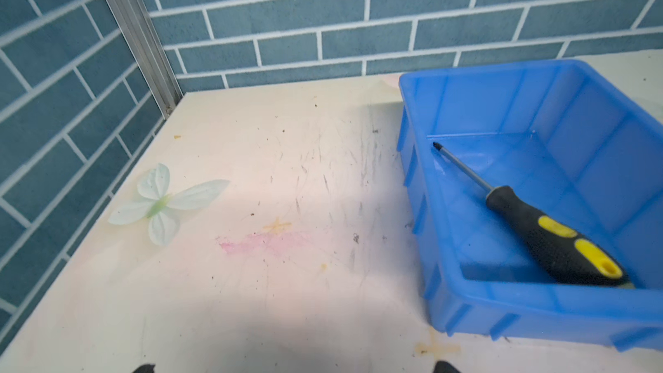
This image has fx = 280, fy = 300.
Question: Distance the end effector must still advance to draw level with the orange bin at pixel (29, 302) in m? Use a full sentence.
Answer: This photo doesn't show any orange bin.

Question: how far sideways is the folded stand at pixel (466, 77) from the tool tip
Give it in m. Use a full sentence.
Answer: I can't tell, because I don't see any folded stand.

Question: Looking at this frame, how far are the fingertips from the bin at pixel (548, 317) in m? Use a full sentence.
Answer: The separation between the fingertips and the bin at pixel (548, 317) measures 0.107 meters.

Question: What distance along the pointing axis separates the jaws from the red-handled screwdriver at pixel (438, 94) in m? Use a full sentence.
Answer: I can't answer that: there isn't a red-handled screwdriver in the photo.

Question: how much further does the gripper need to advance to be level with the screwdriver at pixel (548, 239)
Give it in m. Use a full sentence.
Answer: The axial distance from the jaws to the screwdriver at pixel (548, 239) is 0.078 meters.

